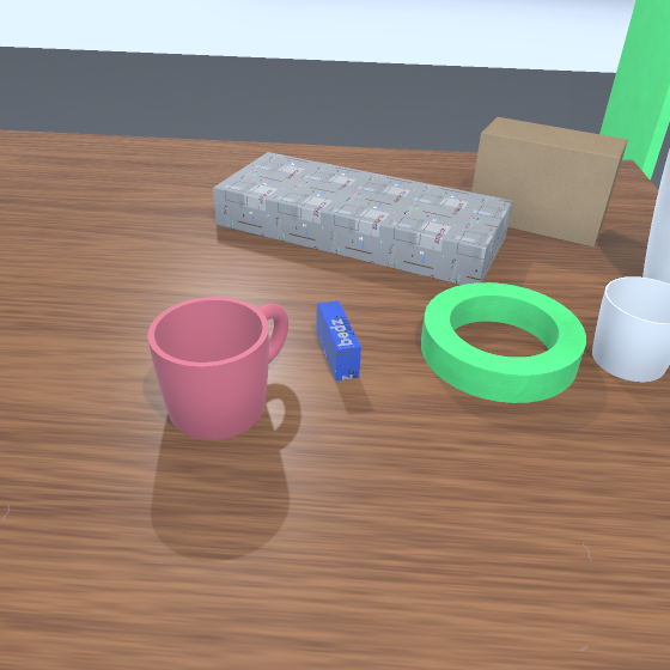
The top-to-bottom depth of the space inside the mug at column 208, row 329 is 0.056 metres.
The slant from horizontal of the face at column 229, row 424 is 83°.
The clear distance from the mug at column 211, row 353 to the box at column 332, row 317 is 0.027 metres.
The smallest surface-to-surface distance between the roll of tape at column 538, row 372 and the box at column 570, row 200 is 0.144 metres.
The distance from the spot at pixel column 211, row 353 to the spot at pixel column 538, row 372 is 0.214 metres.
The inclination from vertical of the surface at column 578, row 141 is 90°.
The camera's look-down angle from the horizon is 36°.
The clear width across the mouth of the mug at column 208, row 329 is 0.063 metres.
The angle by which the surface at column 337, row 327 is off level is 0°.
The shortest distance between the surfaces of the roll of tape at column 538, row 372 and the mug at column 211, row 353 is 0.097 metres.
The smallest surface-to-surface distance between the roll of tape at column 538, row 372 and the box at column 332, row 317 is 0.052 metres.
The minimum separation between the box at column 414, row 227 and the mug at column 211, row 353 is 0.155 metres.
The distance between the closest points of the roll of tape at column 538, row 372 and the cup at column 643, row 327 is 0.010 metres.
